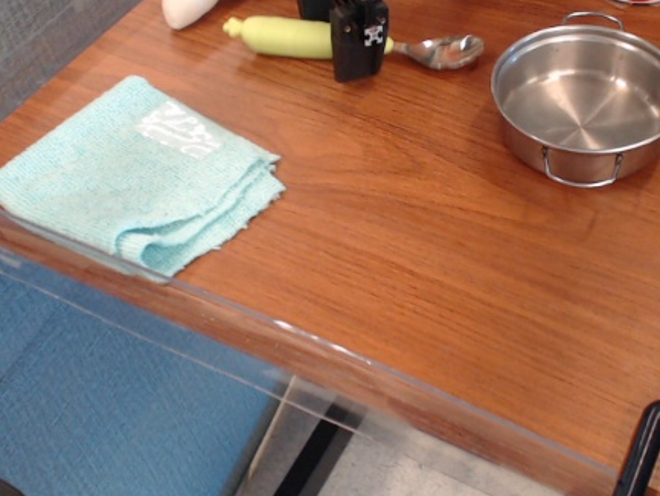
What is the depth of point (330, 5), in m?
0.551
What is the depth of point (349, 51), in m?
0.493
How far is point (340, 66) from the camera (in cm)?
50.2
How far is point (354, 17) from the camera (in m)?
0.481
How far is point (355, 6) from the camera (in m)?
0.478
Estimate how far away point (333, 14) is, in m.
0.487
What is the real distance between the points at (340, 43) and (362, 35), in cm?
1.3
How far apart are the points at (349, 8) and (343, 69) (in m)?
0.038
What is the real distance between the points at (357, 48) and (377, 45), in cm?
1.2
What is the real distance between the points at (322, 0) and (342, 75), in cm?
6.4
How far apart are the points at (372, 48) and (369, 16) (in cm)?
3.5
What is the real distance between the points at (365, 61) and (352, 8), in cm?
4.1
